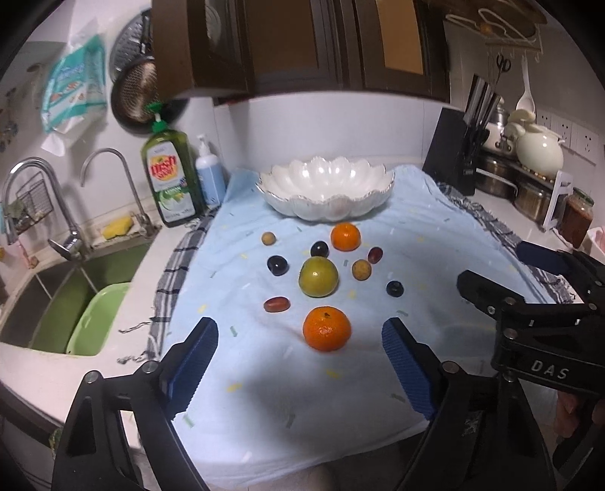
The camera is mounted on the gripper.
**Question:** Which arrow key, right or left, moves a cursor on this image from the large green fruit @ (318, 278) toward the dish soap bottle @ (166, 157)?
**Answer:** left

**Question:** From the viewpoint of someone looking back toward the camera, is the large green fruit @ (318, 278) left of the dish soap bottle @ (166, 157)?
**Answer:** yes

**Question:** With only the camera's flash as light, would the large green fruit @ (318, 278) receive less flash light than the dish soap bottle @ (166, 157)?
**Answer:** no

